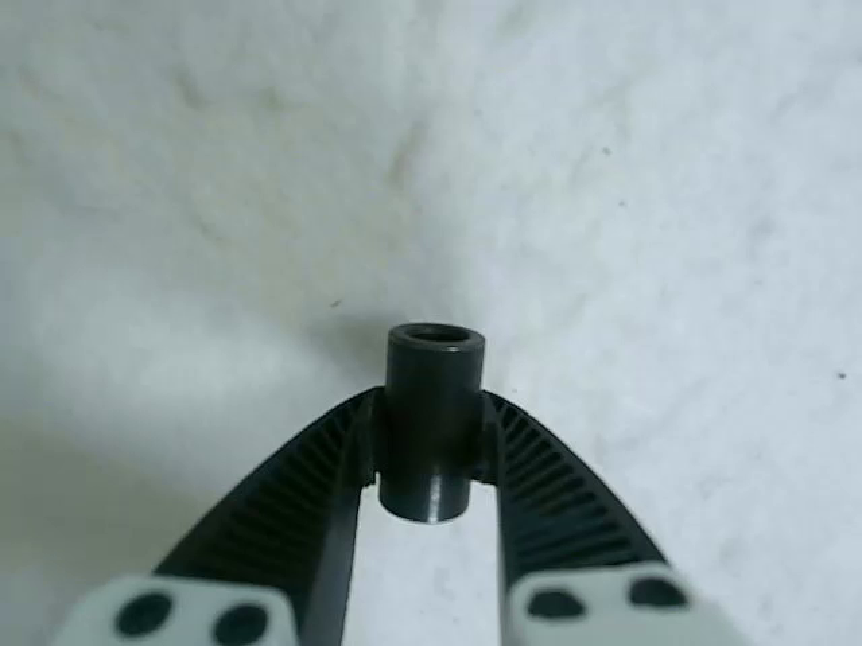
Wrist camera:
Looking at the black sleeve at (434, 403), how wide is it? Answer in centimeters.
Looks like 2.2 cm.
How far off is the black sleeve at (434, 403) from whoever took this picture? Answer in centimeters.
Somewhere near 11.7 cm.
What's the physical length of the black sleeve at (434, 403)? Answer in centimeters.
Best guess, 4.1 cm.
